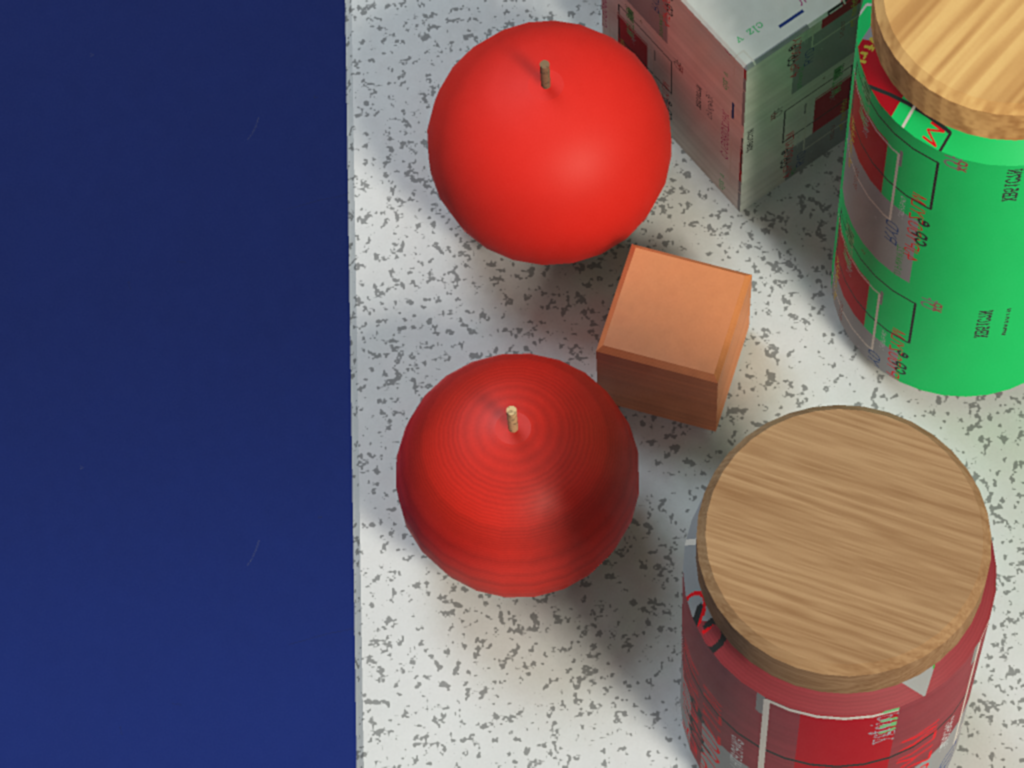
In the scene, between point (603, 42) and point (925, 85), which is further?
point (603, 42)

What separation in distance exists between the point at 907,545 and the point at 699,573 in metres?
0.05

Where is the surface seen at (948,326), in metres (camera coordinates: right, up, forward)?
(0.110, 0.014, 0.796)

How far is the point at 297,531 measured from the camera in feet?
5.33

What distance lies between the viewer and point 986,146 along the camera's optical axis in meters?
0.72

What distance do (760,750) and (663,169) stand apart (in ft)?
0.56

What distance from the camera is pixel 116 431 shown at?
65.13 inches

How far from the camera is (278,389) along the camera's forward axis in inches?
65.39

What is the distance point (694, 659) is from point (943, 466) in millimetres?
76

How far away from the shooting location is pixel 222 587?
5.294 ft

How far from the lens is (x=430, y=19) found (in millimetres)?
896

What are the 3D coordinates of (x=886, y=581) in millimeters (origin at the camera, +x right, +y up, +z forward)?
(82, -43, 693)

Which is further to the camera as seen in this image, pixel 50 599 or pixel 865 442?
pixel 50 599

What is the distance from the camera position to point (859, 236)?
2.594 ft

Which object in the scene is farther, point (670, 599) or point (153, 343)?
point (153, 343)

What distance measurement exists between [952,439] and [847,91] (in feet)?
0.32

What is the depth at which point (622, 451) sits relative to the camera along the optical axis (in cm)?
78.7
